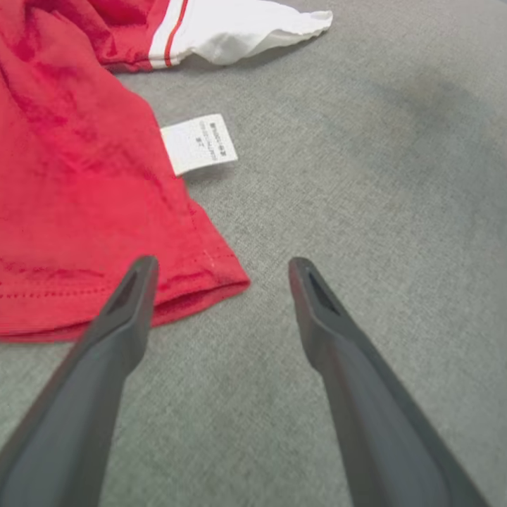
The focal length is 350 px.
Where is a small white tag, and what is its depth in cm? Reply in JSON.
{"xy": [195, 138], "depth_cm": 16.1}
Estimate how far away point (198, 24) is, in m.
0.230
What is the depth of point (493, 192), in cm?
19.1
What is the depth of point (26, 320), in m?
0.122
